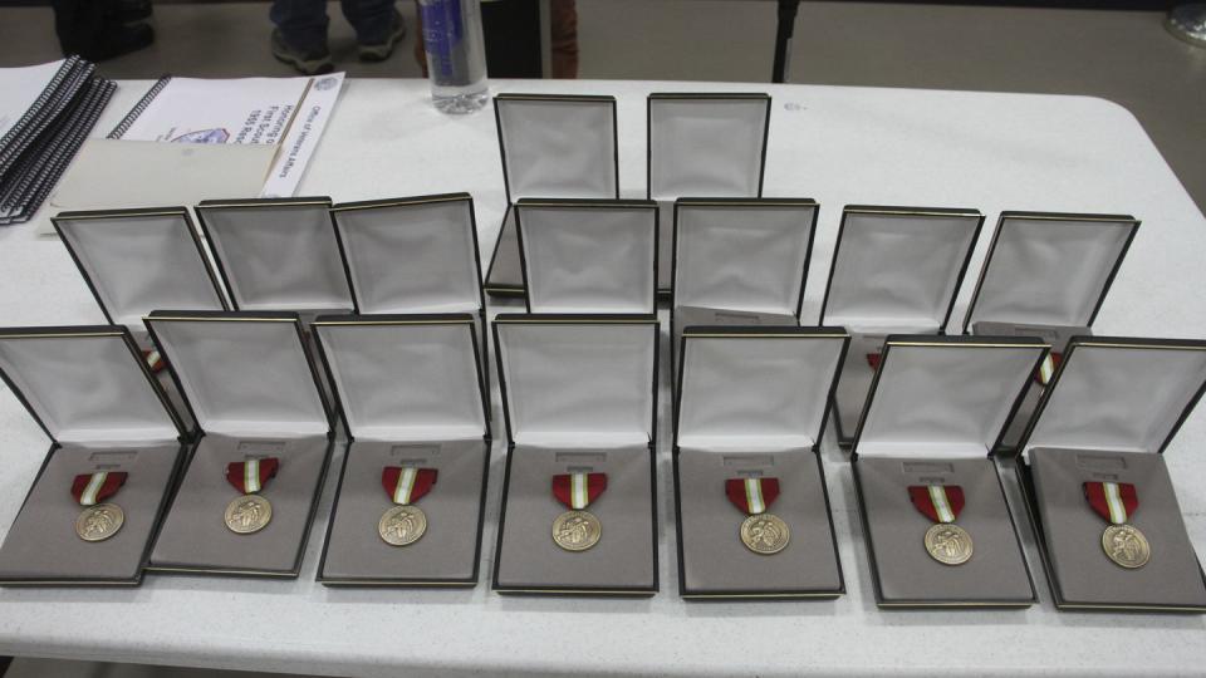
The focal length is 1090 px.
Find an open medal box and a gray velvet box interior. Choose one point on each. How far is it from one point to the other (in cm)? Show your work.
Open medal box: at (577, 455), depth ≈ 70.5 cm
Gray velvet box interior: at (212, 496), depth ≈ 69.2 cm
Offset in the image plane ≈ 23.2 cm
Depth offset = 70.5 − 69.2 = 1.3 cm
Straight-line distance = √(offset in the image plane² + depth offset²) = √(23.2² + 1.3²) = 23.2 cm
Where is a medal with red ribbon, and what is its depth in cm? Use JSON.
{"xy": [1119, 522], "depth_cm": 66.5}
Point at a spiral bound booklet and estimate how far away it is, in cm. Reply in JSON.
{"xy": [240, 118], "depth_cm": 107.5}
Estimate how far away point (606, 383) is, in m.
0.70
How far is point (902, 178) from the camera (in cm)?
98.8
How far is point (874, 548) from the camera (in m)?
0.66
